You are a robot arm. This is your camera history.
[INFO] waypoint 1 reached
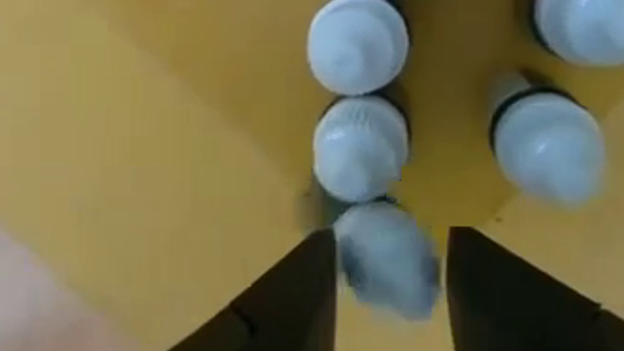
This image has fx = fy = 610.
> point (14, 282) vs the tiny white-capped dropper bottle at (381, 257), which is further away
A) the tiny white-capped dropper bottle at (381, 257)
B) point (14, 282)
B
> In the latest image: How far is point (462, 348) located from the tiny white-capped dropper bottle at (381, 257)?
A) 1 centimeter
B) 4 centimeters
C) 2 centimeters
C
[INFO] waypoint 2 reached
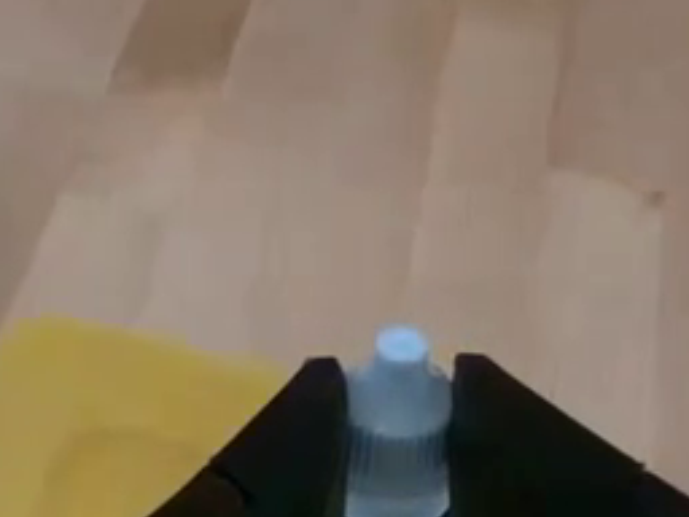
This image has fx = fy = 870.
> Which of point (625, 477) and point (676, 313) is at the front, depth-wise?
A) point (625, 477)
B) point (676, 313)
A
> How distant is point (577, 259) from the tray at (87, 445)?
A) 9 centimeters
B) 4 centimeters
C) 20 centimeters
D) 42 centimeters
C
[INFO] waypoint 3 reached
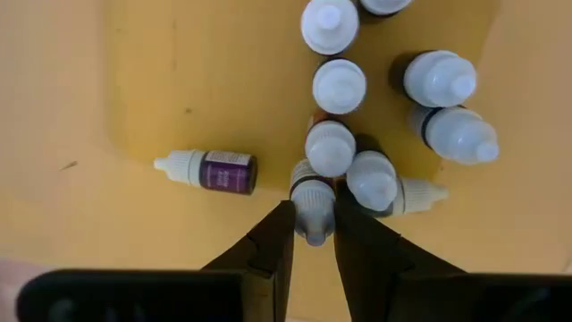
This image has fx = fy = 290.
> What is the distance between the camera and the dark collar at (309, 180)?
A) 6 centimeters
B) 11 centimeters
B
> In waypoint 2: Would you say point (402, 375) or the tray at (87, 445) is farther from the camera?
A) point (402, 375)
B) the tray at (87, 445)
B
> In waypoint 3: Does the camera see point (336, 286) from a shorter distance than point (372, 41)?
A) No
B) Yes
A
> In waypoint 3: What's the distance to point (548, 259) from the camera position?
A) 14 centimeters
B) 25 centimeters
A
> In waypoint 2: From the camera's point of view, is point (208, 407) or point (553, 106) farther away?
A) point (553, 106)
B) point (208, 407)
A
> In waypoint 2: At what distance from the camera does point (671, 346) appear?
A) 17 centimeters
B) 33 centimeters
B
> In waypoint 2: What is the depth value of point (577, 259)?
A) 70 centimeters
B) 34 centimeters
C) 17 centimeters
B
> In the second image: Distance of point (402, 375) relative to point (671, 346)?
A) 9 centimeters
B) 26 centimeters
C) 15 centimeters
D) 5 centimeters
B
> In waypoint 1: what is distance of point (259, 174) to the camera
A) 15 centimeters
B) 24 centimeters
A
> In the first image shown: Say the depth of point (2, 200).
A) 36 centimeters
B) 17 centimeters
B
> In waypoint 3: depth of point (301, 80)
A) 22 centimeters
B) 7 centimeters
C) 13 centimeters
C
